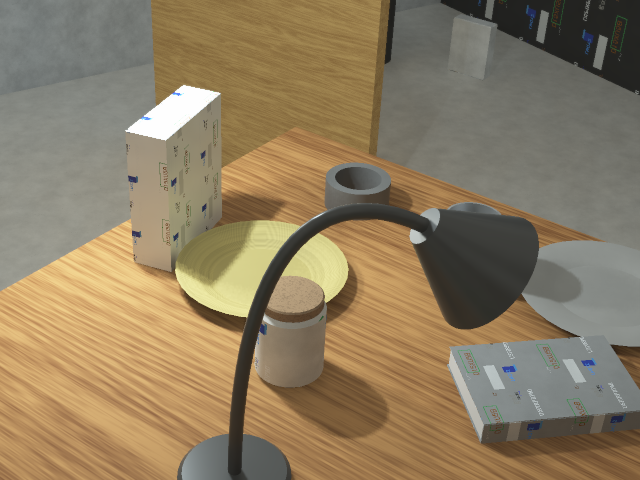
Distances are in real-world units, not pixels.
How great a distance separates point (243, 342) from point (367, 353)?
1.131 ft

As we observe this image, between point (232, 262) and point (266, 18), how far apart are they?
5.388 ft

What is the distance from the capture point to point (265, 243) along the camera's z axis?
4.932 feet

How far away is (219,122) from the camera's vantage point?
4.846 ft

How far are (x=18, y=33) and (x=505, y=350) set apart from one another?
2899 millimetres

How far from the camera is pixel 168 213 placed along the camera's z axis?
1386mm

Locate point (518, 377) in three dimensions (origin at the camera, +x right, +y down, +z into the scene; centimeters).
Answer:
(24.7, 17.1, 123.3)

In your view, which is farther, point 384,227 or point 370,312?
point 384,227

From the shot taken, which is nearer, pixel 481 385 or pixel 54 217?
pixel 481 385

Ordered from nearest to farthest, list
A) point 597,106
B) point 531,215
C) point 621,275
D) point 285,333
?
point 285,333, point 621,275, point 531,215, point 597,106

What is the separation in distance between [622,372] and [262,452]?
470 millimetres

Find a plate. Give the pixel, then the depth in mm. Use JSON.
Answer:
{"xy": [243, 259], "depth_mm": 1470}

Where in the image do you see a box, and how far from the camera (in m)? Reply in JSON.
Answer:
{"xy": [174, 175], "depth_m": 1.374}

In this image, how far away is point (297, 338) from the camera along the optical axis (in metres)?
1.193

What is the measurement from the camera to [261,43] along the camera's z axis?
3005 mm

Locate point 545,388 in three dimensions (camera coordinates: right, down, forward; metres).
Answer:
(0.277, 0.182, 1.218)

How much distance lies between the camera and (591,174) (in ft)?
11.264

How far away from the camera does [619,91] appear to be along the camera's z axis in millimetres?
4046

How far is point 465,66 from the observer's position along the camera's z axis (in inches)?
161.14
